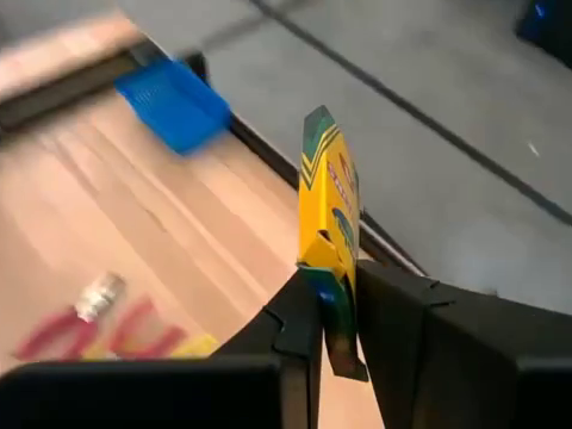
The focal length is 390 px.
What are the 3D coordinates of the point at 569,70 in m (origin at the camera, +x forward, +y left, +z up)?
(2.263, -1.733, 0.879)

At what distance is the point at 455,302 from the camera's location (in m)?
0.065

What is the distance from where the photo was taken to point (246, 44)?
2109 mm

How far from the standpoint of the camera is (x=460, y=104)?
2.020m

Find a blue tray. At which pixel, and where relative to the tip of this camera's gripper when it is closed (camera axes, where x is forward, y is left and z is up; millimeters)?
(173, 104), offset (538, 201, 200)

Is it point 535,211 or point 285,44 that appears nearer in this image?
point 535,211

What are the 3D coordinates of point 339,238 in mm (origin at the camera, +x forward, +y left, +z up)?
(94, -13, -6)

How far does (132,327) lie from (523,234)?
1.663 metres

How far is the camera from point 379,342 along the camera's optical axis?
0.076 metres

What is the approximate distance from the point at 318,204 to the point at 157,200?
53.5cm

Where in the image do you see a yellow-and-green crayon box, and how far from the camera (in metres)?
(325, 227), 0.088 metres

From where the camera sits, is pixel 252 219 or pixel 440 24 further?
pixel 440 24

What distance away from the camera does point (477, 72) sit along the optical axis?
218.0 centimetres

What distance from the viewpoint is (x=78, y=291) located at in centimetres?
51.0

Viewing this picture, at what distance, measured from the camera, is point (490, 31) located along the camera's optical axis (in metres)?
2.401

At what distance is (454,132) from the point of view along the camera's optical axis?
1.904 metres

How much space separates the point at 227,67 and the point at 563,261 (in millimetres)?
1808

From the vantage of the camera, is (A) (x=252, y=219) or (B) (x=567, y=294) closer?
(A) (x=252, y=219)

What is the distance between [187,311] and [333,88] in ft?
5.633
